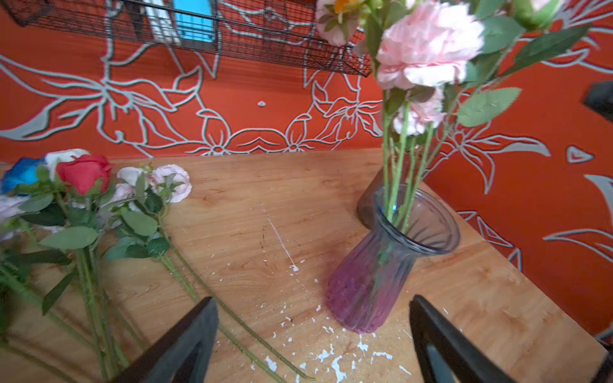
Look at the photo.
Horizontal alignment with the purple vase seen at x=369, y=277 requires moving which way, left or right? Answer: Right.
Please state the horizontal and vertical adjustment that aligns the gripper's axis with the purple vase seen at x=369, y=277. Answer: Right 78 mm, down 142 mm.
